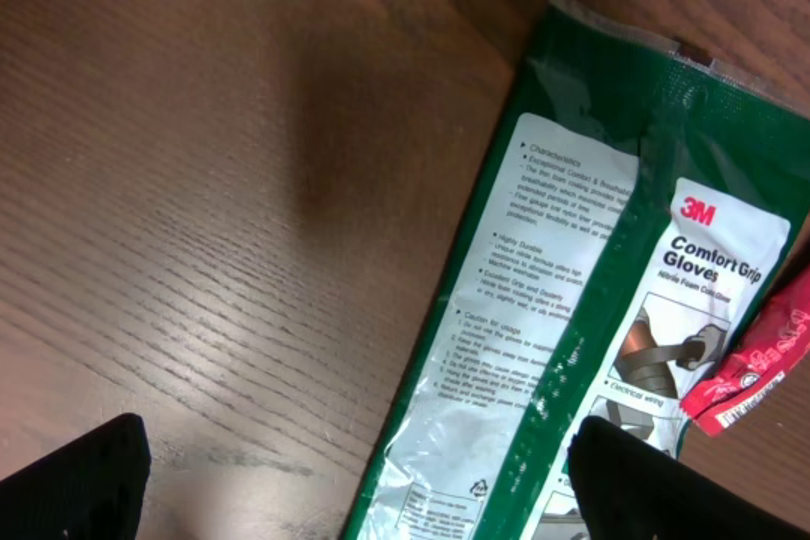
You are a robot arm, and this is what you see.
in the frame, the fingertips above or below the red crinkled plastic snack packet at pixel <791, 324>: Below.
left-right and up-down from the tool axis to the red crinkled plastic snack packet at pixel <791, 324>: Right: 182 mm and down: 37 mm.
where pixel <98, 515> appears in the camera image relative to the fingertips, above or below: Below.
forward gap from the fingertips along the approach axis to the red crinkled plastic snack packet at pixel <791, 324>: 101 mm.
